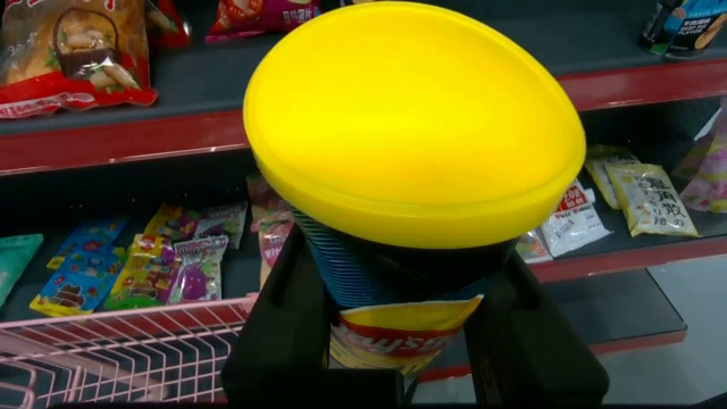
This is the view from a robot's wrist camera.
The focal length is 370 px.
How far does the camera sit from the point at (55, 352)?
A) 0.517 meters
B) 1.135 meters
A) 0.517 meters
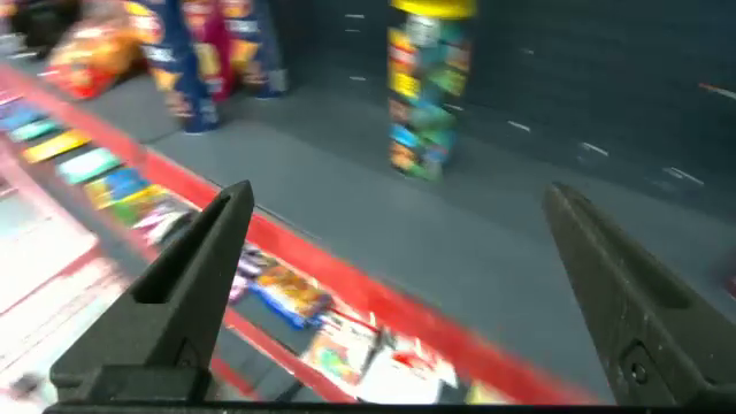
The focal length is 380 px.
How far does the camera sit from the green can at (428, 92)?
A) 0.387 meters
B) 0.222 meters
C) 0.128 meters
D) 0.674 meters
A) 0.387 meters
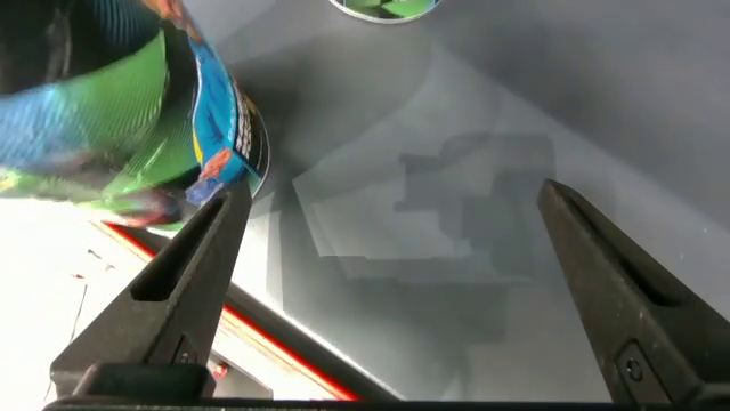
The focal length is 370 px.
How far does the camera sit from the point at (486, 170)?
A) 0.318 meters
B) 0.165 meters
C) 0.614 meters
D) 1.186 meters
B) 0.165 meters
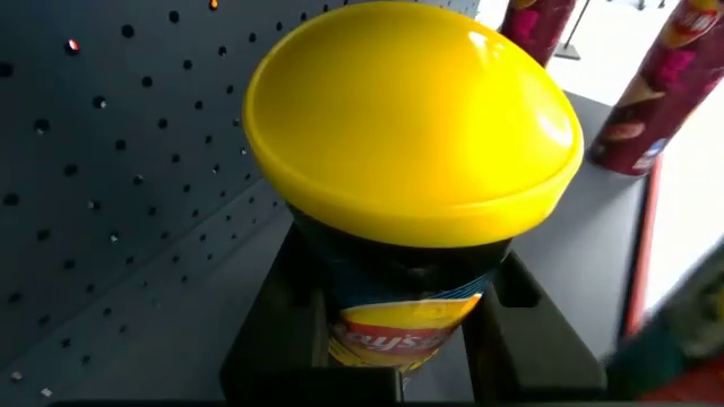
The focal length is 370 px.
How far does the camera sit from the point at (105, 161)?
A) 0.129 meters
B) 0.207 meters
B) 0.207 meters
